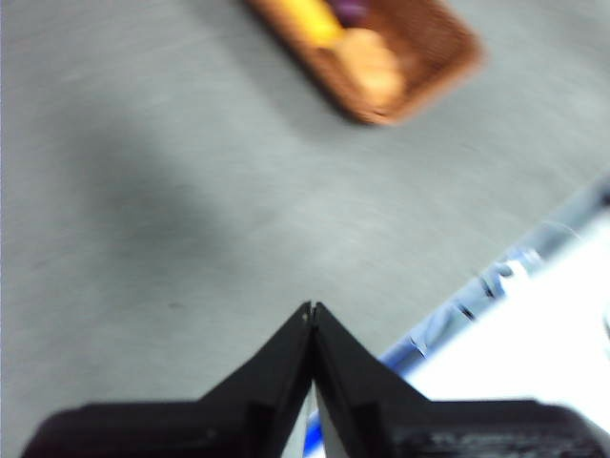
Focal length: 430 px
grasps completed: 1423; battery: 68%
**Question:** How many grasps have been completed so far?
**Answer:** 1423 grasps have been completed.

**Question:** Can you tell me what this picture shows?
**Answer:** A blurry view past black gripper jaws of a grey surface with a brown basket holding yellow, purple and tan items, and a bright white area with a blue strip beyond the edge.

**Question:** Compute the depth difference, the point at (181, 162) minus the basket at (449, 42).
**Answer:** approx. -74mm

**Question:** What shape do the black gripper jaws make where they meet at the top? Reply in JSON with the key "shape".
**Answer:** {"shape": "pointed"}

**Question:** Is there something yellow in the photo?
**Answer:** Yes, there is.

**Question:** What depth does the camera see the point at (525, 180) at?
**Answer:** approx. 538mm

